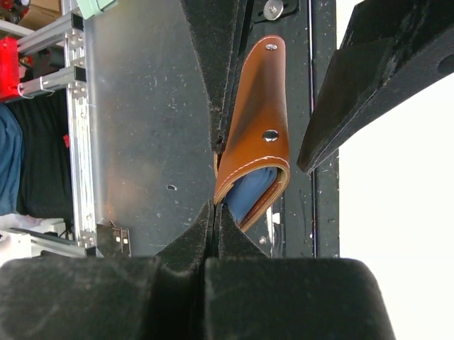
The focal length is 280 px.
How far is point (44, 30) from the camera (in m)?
0.67
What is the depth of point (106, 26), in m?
0.59
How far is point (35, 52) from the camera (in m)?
0.74
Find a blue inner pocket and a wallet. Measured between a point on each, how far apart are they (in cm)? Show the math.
Blue inner pocket: at (248, 189), depth ~ 12.9 cm
Wallet: at (252, 168), depth ~ 10.9 cm
Gap across the image ~ 1.0 cm
Depth gap = 12.9 - 10.9 = 2.0 cm
Distance = sqrt(gap across the image**2 + depth gap**2) = sqrt(1.0**2 + 2.0**2) = 2.2 cm
